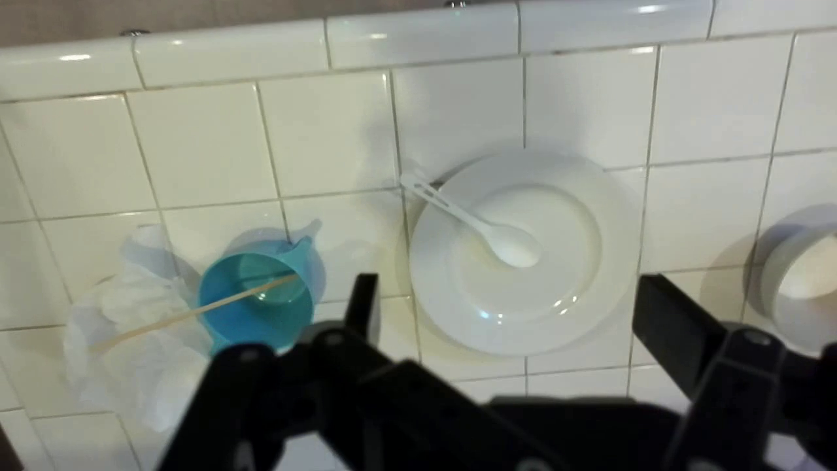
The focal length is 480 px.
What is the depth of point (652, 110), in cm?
41.1
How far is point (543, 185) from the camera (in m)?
0.42
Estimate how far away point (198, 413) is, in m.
0.09
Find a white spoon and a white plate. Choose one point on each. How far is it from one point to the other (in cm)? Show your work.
White spoon: at (514, 244), depth ≈ 43.9 cm
White plate: at (618, 242), depth ≈ 44.2 cm
Difference across the image ≈ 9.6 cm
Depth difference = 44.2 − 43.9 = 0.3 cm
Straight-line distance = √(difference across the image² + depth difference²) = √(9.6² + 0.3²) = 9.6 cm
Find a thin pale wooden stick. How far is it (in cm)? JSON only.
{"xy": [196, 312], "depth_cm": 39.7}
